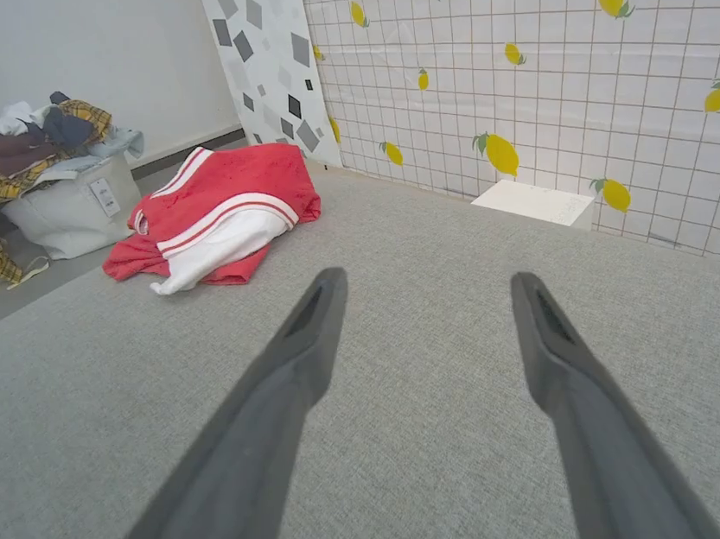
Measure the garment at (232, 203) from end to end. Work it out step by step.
Actual size ~ 18.2 cm
Edge pixels: (157, 273), (295, 147)
Size in the image = sqrt((295 - 157)**2 + (273 - 147)**2) = 187 px
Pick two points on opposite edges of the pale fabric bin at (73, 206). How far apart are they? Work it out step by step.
Actual size ~ 23.1 cm
Edge pixels: (62, 181), (93, 249)
Size in the image = sqrt((93 - 62)**2 + (249 - 181)**2) = 75 px
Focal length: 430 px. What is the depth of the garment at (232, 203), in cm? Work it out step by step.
Depth = focal length * actual size / size in the image = 430 * 18.2 / 187 = 41.9 cm
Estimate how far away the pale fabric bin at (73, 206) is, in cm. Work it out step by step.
Depth = focal length * actual size / size in the image = 430 * 23.1 / 75 = 132.4 cm
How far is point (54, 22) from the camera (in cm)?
148.9
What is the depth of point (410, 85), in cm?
104.1
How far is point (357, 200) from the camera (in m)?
0.500
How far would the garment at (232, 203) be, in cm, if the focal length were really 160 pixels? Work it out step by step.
Depth = focal length * actual size / size in the image = 160 * 18.2 / 187 = 15.6 cm
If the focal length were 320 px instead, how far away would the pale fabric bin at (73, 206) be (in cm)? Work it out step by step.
Depth = focal length * actual size / size in the image = 320 * 23.1 / 75 = 98.6 cm
